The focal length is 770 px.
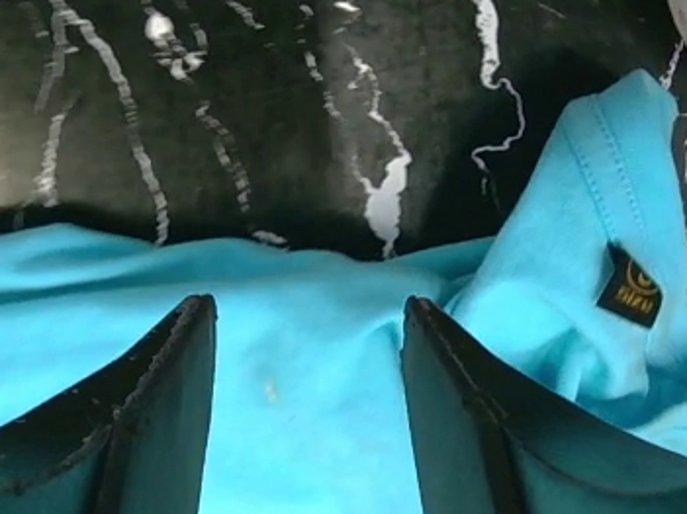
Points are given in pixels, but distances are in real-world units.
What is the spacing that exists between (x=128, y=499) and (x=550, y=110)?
0.190 meters

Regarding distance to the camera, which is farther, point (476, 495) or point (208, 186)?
point (208, 186)

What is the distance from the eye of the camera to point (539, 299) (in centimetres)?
21.1

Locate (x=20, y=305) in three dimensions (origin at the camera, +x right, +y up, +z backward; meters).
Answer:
(-0.090, -0.014, -0.210)

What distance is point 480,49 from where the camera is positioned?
22.4 centimetres

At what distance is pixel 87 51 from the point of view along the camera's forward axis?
204mm

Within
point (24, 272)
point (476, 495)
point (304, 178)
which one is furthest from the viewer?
point (304, 178)

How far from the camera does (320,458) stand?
240mm

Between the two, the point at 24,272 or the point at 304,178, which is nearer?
the point at 24,272

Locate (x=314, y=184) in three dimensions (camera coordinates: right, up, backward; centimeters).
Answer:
(-0.9, 2.2, -23.1)

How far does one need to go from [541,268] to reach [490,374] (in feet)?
0.350

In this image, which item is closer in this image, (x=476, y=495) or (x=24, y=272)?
(x=476, y=495)

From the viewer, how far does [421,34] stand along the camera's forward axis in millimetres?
219

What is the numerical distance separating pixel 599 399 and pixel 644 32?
0.369 ft

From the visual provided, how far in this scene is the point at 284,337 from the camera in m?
0.211

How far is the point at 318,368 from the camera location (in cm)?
21.5

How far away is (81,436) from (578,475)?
50 millimetres

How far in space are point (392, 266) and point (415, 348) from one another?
0.090m

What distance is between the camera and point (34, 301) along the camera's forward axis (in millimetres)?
210

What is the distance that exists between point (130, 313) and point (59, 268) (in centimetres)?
2.3

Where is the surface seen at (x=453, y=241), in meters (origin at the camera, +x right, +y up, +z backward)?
(0.035, 0.005, -0.247)

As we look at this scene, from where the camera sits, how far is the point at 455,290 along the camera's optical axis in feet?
0.742

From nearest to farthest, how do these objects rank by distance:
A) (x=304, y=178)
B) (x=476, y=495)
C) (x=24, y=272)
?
(x=476, y=495) < (x=24, y=272) < (x=304, y=178)
